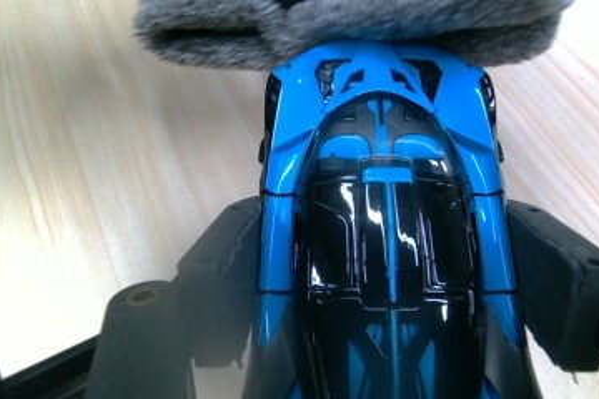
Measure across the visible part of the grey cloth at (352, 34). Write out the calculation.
Real size ≈ 13.4 cm
Endpoints: (138, 34), (554, 34)
Size in pixels = 554 - 138 = 416 px
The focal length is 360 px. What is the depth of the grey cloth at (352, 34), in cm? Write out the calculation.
Distance = focal length * real size / size in pixels = 360 * 13.4 / 416 = 11.6 cm
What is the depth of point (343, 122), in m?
0.088
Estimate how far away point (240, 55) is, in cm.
12.6
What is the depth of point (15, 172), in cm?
18.1
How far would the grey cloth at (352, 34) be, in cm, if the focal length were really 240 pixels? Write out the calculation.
Distance = focal length * real size / size in pixels = 240 * 13.4 / 416 = 7.7 cm
